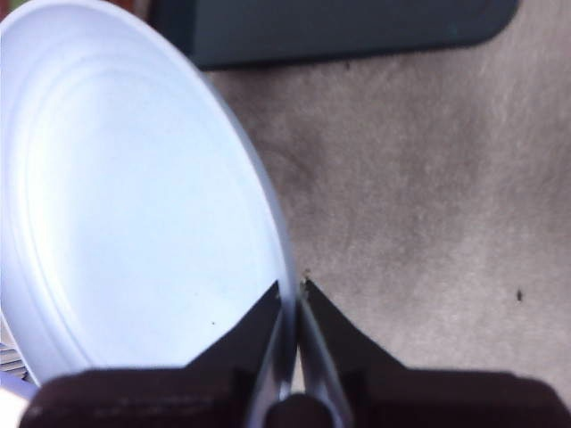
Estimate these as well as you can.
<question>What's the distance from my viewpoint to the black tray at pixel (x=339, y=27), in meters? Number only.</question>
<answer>0.260</answer>
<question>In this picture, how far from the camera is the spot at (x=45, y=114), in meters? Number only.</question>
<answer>0.186</answer>
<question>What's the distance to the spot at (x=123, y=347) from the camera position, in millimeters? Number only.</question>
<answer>201</answer>
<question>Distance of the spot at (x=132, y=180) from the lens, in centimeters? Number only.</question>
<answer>17.6</answer>
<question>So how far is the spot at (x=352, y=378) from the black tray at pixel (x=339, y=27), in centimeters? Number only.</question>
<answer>24.4</answer>
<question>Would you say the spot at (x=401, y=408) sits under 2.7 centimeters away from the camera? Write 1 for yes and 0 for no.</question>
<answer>0</answer>
